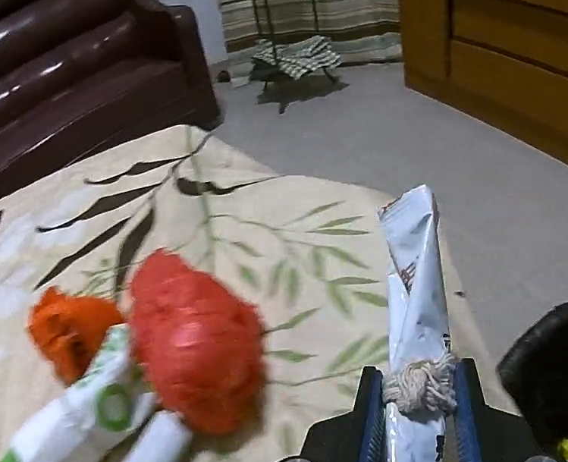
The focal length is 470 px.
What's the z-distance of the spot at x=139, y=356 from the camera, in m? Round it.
approximately 0.18 m
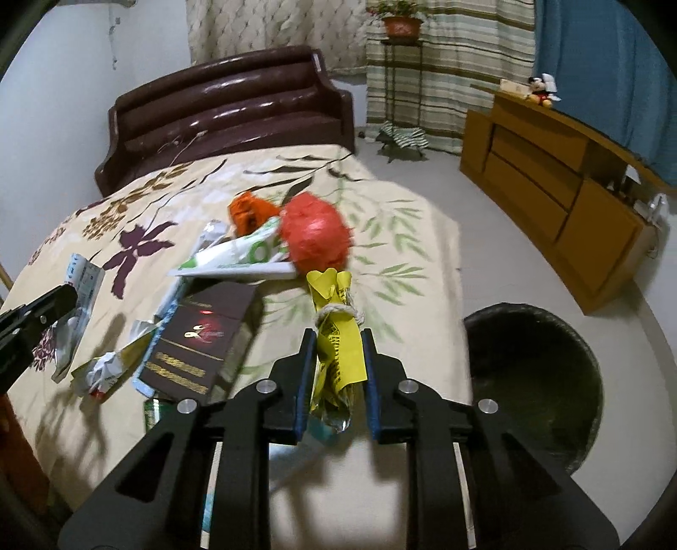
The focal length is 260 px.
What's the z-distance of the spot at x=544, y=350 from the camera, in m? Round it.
approximately 0.27 m
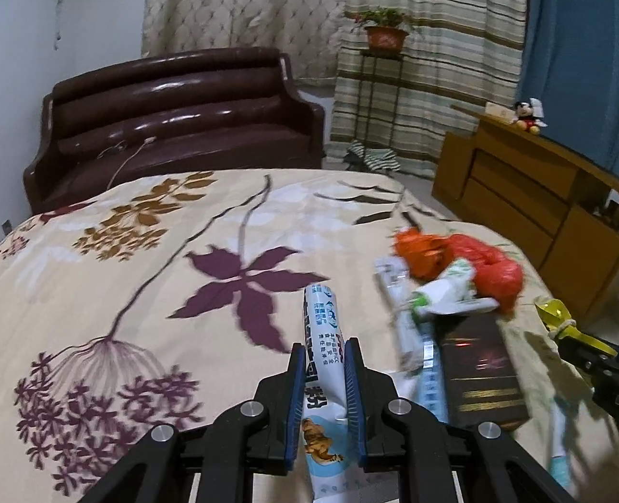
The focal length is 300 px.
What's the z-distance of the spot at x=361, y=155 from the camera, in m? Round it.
approximately 1.97 m
